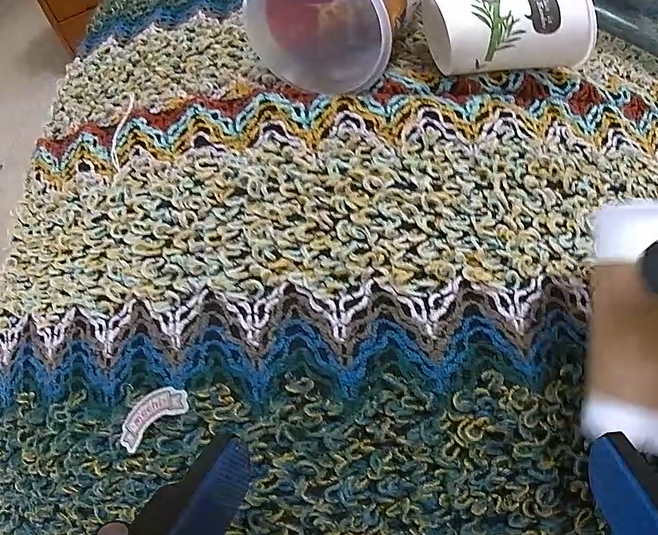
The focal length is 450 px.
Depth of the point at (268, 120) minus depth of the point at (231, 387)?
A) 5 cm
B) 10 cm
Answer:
A) 5 cm
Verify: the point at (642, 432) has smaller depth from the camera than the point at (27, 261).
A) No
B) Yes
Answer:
B) Yes
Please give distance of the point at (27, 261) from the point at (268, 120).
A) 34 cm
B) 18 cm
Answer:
B) 18 cm
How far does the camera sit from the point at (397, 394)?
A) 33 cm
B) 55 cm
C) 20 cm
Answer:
C) 20 cm
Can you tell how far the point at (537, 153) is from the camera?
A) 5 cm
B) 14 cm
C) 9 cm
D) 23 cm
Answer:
D) 23 cm
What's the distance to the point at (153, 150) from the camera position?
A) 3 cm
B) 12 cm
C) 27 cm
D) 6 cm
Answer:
C) 27 cm
